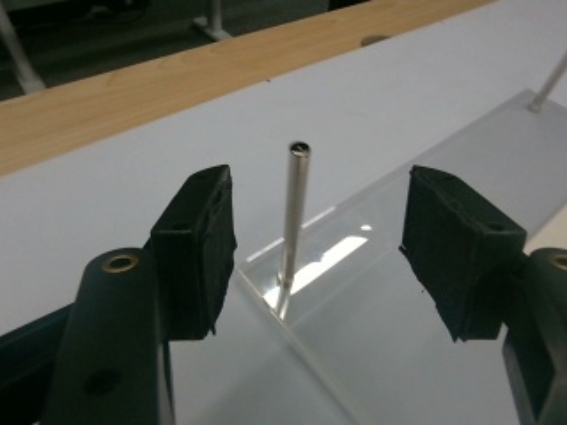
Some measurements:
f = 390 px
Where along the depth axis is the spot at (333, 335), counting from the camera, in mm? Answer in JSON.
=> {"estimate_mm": 145}
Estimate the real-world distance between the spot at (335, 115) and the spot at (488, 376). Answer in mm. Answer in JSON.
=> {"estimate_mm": 164}
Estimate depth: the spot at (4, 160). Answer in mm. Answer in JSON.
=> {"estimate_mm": 218}
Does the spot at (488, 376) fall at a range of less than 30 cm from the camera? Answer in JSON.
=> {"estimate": true}
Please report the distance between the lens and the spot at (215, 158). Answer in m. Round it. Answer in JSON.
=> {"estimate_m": 0.21}
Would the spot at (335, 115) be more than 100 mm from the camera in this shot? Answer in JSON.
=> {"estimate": true}
